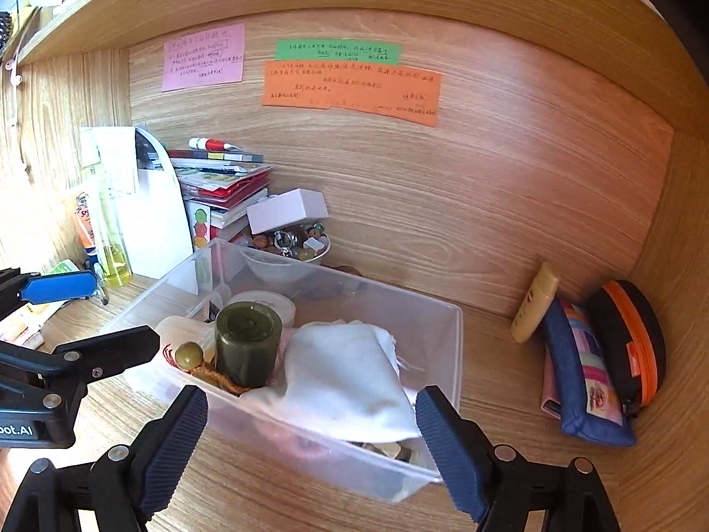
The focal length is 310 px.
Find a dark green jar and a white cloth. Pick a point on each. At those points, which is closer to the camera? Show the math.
Dark green jar: at (246, 326), depth ≈ 18.1 cm
White cloth: at (338, 384), depth ≈ 15.1 cm
Comparison: 15.1 < 18.1
Closer: white cloth
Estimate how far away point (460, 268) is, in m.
0.352
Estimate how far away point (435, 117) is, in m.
0.261
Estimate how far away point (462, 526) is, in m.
0.167
